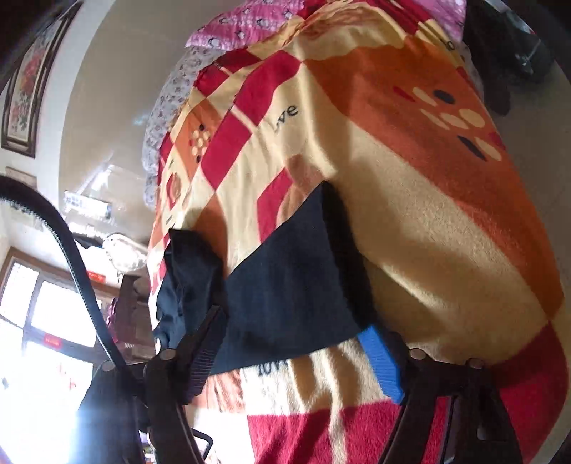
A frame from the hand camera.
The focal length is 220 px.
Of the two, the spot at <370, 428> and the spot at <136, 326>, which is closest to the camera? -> spot at <370, 428>
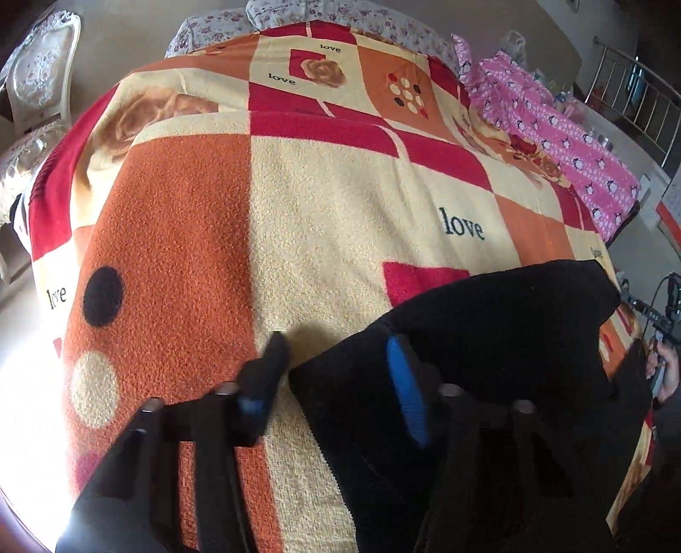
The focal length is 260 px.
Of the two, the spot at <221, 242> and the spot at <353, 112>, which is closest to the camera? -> spot at <221, 242>
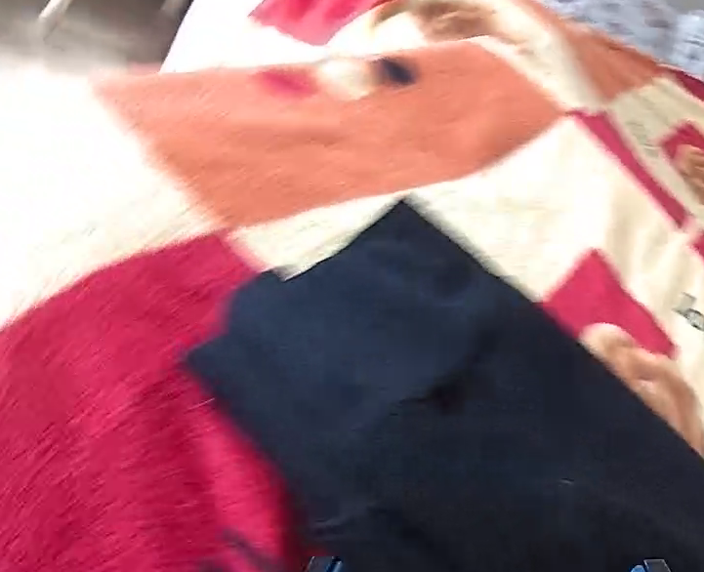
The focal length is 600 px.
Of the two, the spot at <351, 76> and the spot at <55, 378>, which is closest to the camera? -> spot at <55, 378>
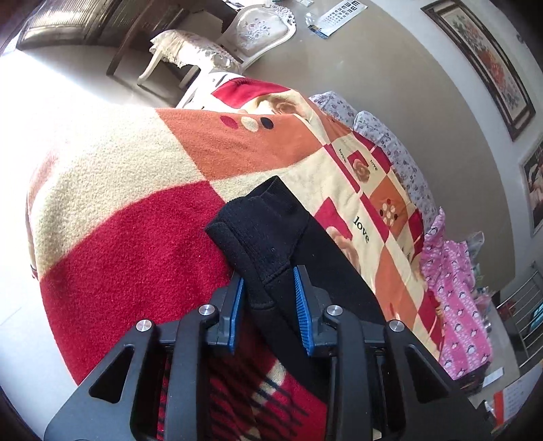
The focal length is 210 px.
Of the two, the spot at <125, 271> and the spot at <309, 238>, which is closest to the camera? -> spot at <125, 271>
